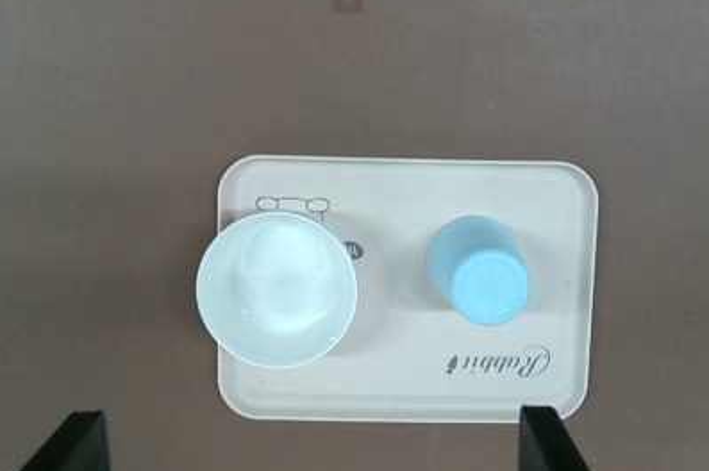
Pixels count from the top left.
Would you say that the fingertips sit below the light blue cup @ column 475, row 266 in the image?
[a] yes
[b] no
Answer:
[a] yes
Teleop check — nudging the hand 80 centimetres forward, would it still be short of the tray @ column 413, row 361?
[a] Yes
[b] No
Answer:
[b] No
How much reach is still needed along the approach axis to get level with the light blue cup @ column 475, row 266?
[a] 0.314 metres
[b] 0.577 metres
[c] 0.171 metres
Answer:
[a] 0.314 metres
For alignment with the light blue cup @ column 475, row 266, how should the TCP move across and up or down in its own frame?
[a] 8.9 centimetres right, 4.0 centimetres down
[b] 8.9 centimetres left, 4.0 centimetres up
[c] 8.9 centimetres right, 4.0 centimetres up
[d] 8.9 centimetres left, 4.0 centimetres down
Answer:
[a] 8.9 centimetres right, 4.0 centimetres down
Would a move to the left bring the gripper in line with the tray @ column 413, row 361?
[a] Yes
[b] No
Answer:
[b] No
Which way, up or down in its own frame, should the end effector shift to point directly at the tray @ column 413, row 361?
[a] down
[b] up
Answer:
[a] down
